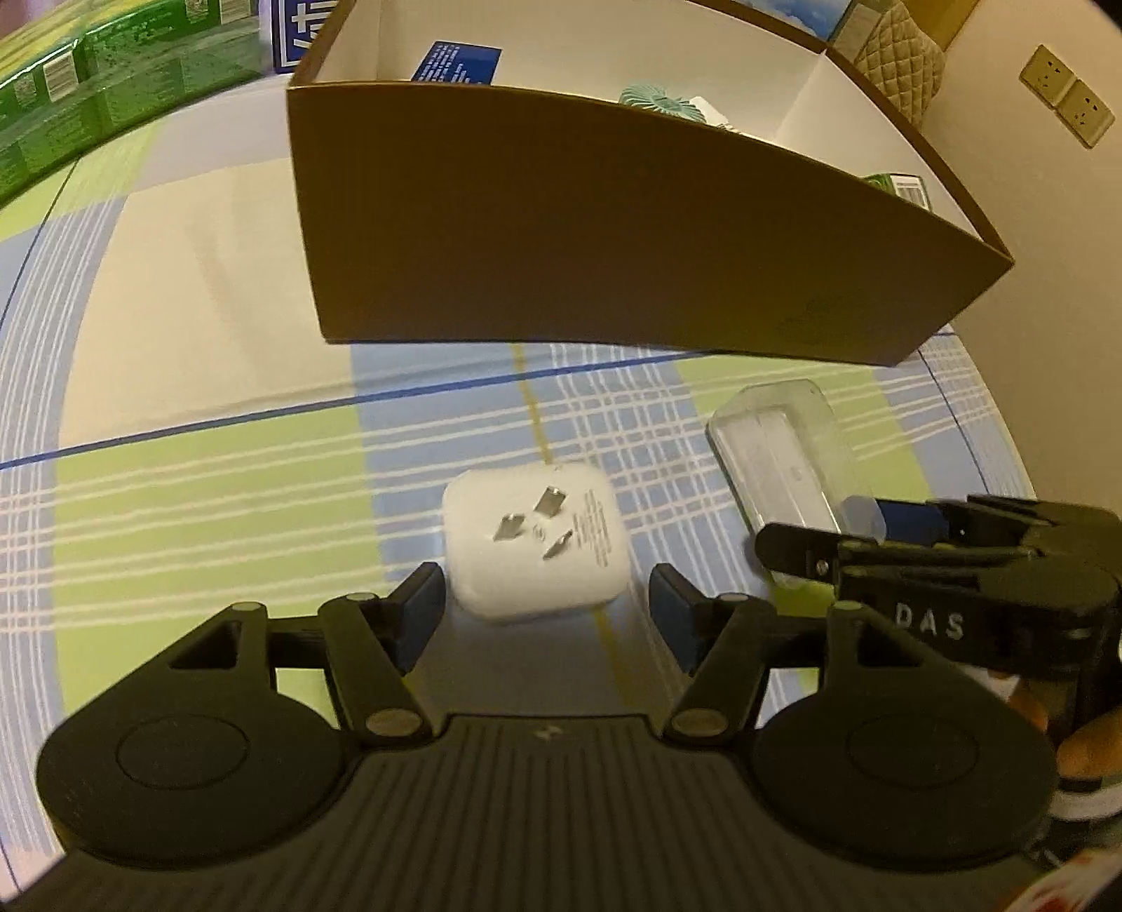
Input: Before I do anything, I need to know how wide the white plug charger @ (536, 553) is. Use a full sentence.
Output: From the image, the width of the white plug charger @ (536, 553) is estimated at 5.9 cm.
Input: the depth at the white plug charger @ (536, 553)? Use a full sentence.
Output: The white plug charger @ (536, 553) sits 16.0 cm from the camera.
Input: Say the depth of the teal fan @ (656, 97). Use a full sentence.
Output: The range from the camera to the teal fan @ (656, 97) is 29.6 cm.
